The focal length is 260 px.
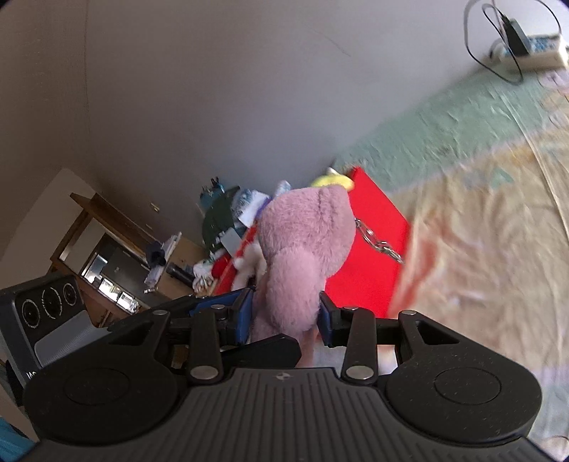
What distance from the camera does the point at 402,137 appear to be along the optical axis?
1.764ft

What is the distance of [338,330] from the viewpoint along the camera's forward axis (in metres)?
0.093

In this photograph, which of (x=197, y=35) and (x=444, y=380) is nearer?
(x=444, y=380)

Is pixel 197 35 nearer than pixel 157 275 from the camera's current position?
Yes

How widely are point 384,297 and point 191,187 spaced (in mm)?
1246

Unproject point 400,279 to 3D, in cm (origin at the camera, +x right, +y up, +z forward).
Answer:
(14.9, -6.3, 31.8)

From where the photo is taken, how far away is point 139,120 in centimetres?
102.8

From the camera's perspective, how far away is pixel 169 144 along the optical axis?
3.615 ft

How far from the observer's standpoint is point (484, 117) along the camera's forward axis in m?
0.329

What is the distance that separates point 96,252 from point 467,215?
4.312m

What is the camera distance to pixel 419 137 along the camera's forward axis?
1.570 ft

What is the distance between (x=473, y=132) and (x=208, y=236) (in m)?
0.909

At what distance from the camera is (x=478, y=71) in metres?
0.397

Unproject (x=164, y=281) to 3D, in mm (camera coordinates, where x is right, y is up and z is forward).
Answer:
(-637, -266, 1266)

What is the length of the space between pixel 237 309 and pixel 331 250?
58mm

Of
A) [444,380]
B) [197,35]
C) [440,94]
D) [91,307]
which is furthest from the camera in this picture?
[91,307]

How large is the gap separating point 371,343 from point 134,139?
145.5 cm

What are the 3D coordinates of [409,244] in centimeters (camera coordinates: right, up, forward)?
(17.3, -1.9, 34.2)

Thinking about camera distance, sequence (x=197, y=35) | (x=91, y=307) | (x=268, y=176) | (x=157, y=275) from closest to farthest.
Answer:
(x=197, y=35)
(x=268, y=176)
(x=157, y=275)
(x=91, y=307)

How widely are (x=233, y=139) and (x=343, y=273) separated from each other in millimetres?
809

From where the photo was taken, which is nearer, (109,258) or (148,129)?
(148,129)

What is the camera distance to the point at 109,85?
2.911 feet

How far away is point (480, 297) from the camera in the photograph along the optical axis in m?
0.207
